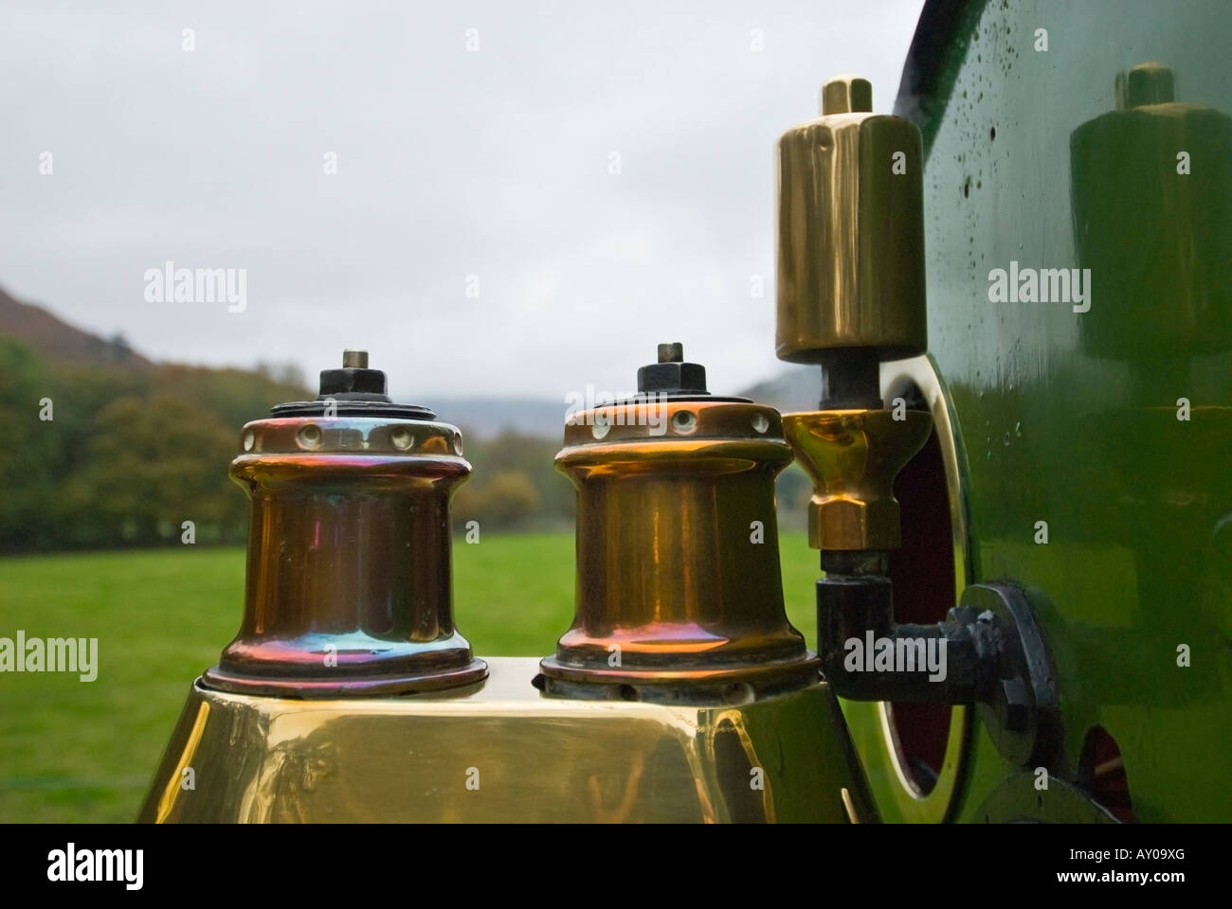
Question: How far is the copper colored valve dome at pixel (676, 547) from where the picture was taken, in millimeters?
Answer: About 535 mm.

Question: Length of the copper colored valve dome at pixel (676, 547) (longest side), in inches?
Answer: About 5 in.

